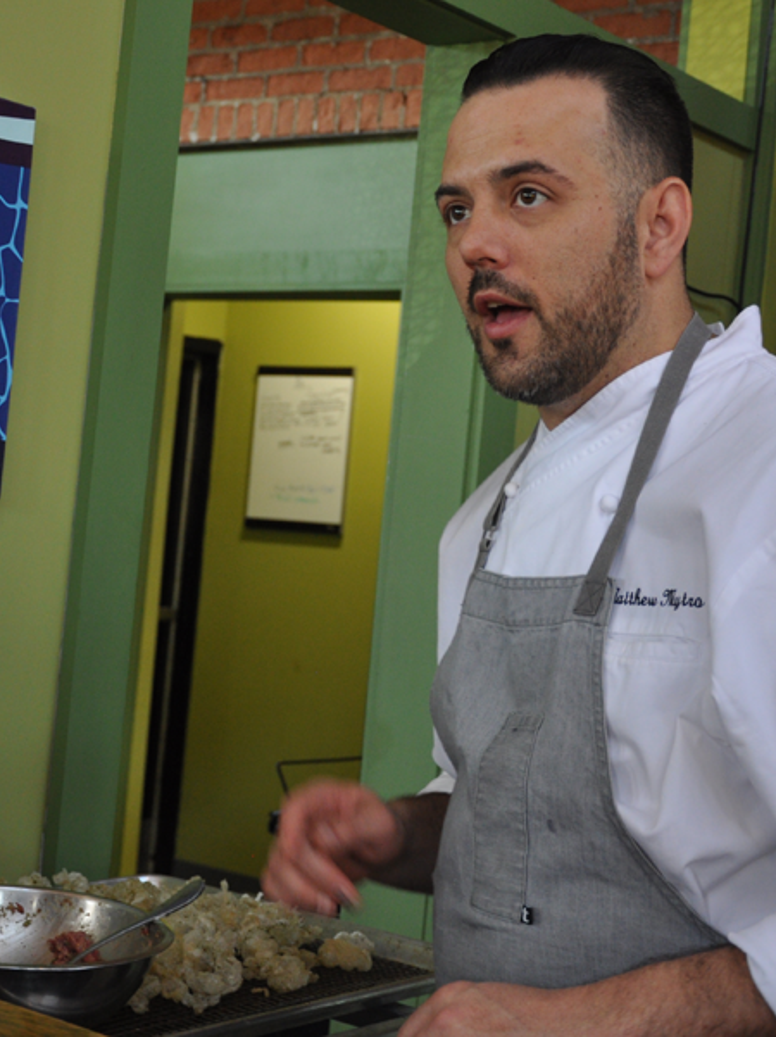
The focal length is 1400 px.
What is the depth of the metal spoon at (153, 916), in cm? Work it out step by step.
Edge pixels: (71, 965), (204, 880)
Real size across the line of sight: about 15.5 cm
Size in the image = sqrt((204 - 71)^2 + (965 - 880)^2) = 158 px
Depth = focal length * real size / size in the image = 1400 * 15.5 / 158 = 137.3 cm
